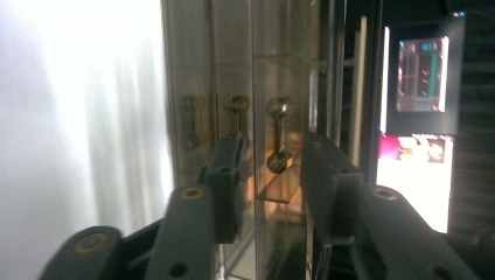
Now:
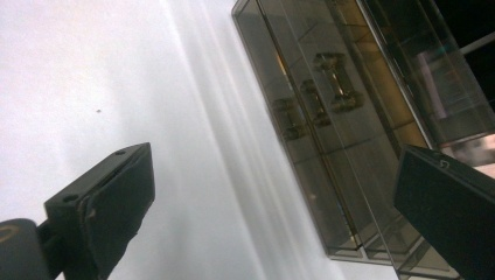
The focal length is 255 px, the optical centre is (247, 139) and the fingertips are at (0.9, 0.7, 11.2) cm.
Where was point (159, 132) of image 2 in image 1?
out of view
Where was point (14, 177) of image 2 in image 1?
out of view
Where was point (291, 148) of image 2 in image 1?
[180, 155]
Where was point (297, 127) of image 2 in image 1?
[197, 135]
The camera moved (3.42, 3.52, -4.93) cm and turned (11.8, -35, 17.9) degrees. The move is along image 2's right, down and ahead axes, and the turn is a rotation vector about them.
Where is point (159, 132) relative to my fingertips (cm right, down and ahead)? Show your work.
Match in image 1: out of view, so can't triangulate
Estimated depth ≈ 17.1 cm
Right of the camera = (x − centre x) × depth ÷ focal length = (159 − 247) × 17.1 ÷ 255 = -5.9 cm
Down from the camera = (y − centre y) × depth ÷ focal length = (132 − 139) × 17.1 ÷ 255 = -0.5 cm
From the fingertips = (right, down, depth) − fingertips = (-5.9, -0.5, 17.1) − (0.9, 0.7, 11.2) = (-6.8, -1.2, 5.9) cm
Between the fingers? no
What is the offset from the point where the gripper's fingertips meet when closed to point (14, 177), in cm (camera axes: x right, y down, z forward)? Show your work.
Match in image 1: out of view, so can't triangulate
Estimated depth ≈ 12.8 cm
Right of the camera = (x − centre x) × depth ÷ focal length = (14 − 247) × 12.8 ÷ 255 = -11.7 cm
Down from the camera = (y − centre y) × depth ÷ focal length = (177 − 139) × 12.8 ÷ 255 = 1.9 cm
From the fingertips = (right, down, depth) − fingertips = (-11.7, 1.9, 12.8) − (0.9, 0.7, 11.2) = (-12.6, 1.2, 1.6) cm
Between the fingers? no
